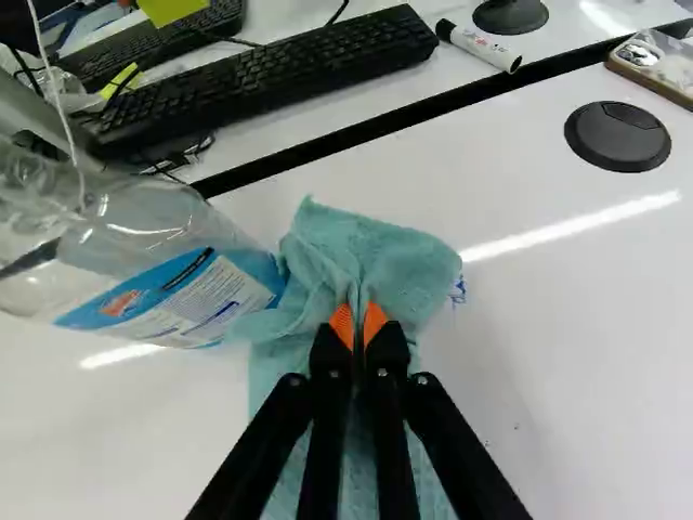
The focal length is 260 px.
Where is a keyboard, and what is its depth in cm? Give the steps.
Location: (271, 78)
Endpoints: (96, 132), (429, 27)
Size in pixels = sqrt((429 - 96)**2 + (132 - 27)**2) = 349 px
Real size ~ 43.6 cm
Distance = focal length * real size / size in pixels = 260 * 43.6 / 349 = 32.5 cm
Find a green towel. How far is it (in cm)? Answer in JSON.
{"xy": [374, 258], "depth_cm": 16.2}
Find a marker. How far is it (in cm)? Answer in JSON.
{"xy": [479, 46], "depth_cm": 28.7}
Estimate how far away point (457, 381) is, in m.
0.187
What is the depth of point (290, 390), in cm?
11.8
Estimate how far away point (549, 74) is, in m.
0.285
